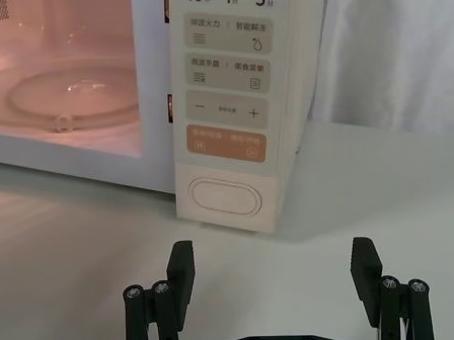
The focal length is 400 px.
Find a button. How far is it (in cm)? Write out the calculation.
Pixel: (235, 197)
Edge pixels: (190, 191), (261, 202)
Apparent size = sqrt((261 - 190)^2 + (202 - 191)^2) = 72 px
True size ≈ 5.6 cm
Depth = focal length * true size / apparent size = 400 * 5.6 / 72 = 31.1 cm
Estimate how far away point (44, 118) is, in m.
0.396
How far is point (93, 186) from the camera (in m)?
0.377
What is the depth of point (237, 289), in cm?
27.9
